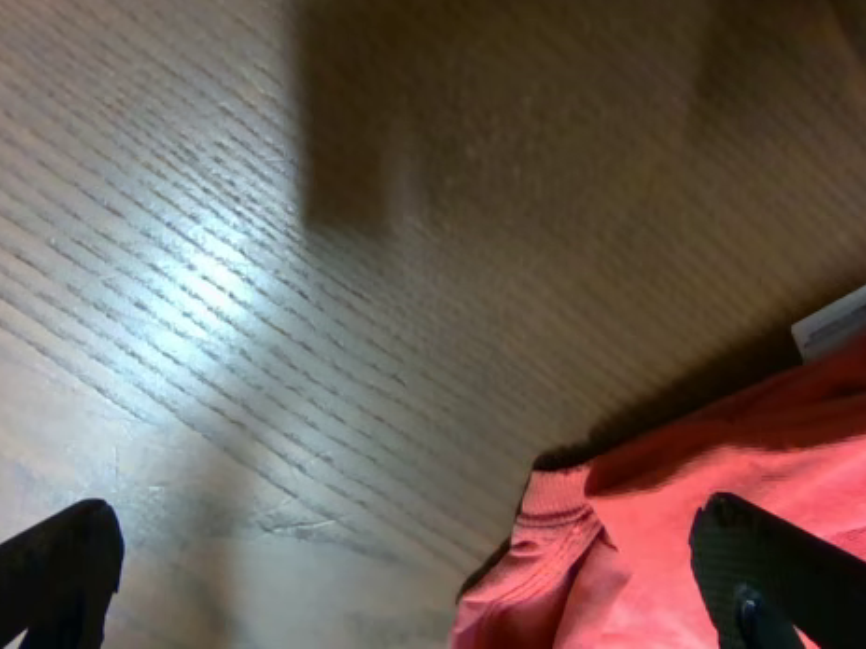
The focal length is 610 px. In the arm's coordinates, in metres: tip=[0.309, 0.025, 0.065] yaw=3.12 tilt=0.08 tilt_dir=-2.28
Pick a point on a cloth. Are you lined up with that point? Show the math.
Cloth: at (853, 444)
Where the gripper would land: (389, 330)
Gap right in the image ≈ 0.118 m
Gap up in the image ≈ -0.020 m
Image right, in the arm's axes = (cos(yaw), sin(yaw)) = (cos(3.12), sin(3.12)) = (-1.000, 0.022)
Image up, in the arm's axes = (-sin(yaw), cos(yaw)) = (-0.022, -1.000)
Move = gap right × image right + gap up × image up = 0.118 × (-1.000, 0.022) + (-0.020) × (-0.022, -1.000) = (-0.118, 0.023) m
New position = tip + move = (0.309, 0.025) + (-0.118, 0.023) = (0.191, 0.048) m
Length of the move = √((-0.118)² + 0.023²) = 0.120 m
Lined up (within 0.02 m)? 0.120 ≥ 0.02, so no
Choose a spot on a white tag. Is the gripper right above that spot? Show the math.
White tag: at (848, 316)
Where the gripper would land: (389, 330)
Gap right in the image ≈ 0.129 m
Gap up in the image ≈ 0.005 m
Image right, in the arm's axes = (cos(yaw), sin(yaw)) = (cos(3.12), sin(3.12)) = (-1.000, 0.022)
Image up, in the arm's axes = (-sin(yaw), cos(yaw)) = (-0.022, -1.000)
Move = gap right × image right + gap up × image up = 0.129 × (-1.000, 0.022) + 0.005 × (-0.022, -1.000) = (-0.129, -0.002) m
New position = tip + move = (0.309, 0.025) + (-0.129, -0.002) = (0.180, 0.023) m
Length of the move = √((-0.129)² + (-0.002)²) = 0.129 m
Lined up (within 0.02 m)? 0.129 ≥ 0.02, so no
